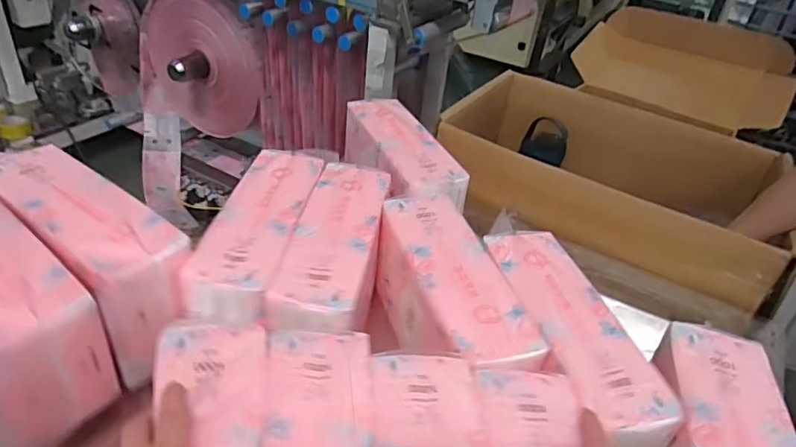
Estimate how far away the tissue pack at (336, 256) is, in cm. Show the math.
Endpoints: (342, 162), (314, 330)
True span ≈ 19.9 cm
Span in the image = √((342 − 314)² + (330 − 162)²) = 170 px
Focal length ≈ 560 px
Depth = focal length × true span ÷ span in the image = 560 × 19.9 ÷ 170 = 65.6 cm
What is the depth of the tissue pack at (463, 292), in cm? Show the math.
Endpoints: (395, 198), (507, 367)
True span ≈ 22.2 cm
Span in the image = √((507 − 395)² + (367 − 198)²) = 203 px
Depth = focal length × true span ÷ span in the image = 560 × 22.2 ÷ 203 = 61.2 cm
